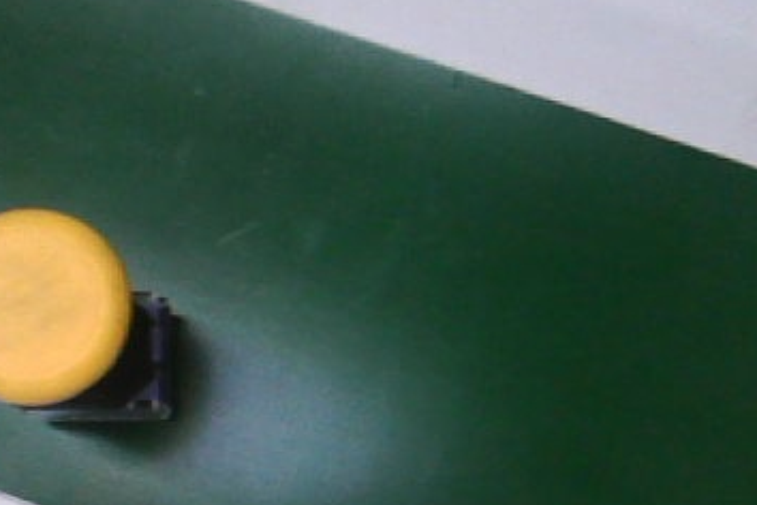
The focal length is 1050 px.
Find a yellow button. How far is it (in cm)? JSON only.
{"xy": [31, 285], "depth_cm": 18.5}
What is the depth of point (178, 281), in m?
0.276
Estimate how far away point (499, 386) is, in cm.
27.0
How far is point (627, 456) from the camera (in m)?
0.267
